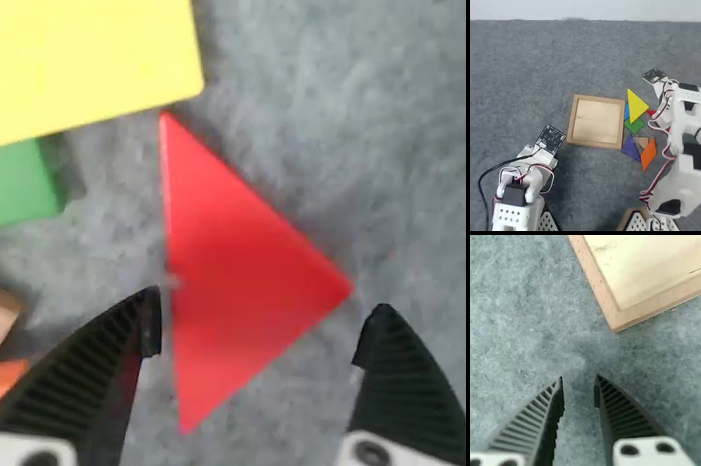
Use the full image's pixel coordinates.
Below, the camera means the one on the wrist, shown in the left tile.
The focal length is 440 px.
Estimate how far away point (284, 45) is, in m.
0.100
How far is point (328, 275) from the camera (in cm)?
11.7
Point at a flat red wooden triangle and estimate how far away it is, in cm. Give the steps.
Pixel: (240, 272)
Opposite edges: (171, 272), (331, 261)
Span in the image = √((331 − 171)² + (272 − 261)²) = 160 px
Physical span ≈ 4.2 cm
Depth = focal length × physical span ÷ span in the image = 440 × 4.2 ÷ 160 = 11.6 cm
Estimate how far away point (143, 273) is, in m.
0.124
